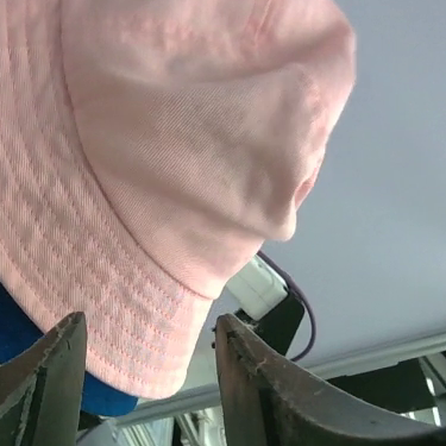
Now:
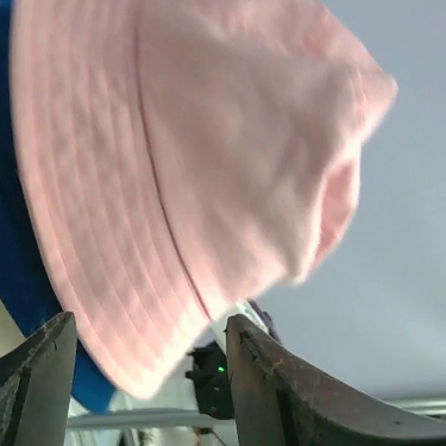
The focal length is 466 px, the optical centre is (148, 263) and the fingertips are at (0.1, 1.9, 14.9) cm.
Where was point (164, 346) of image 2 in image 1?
[179, 346]
